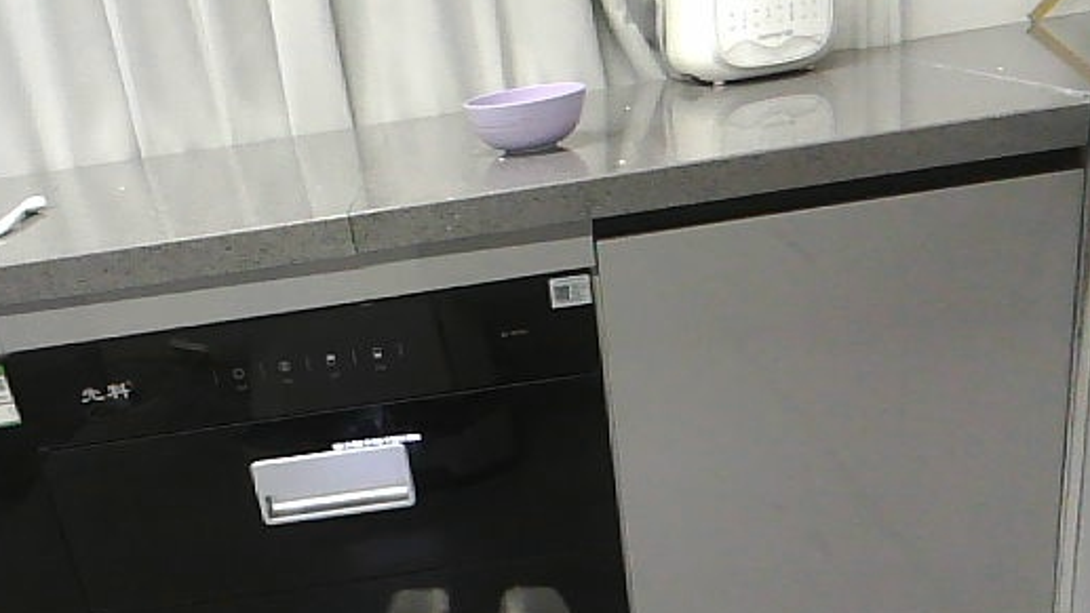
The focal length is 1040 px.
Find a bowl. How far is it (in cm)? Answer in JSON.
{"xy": [523, 121], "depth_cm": 108.1}
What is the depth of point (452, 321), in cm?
103.1
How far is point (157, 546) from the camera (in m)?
1.124
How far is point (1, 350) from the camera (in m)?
1.036
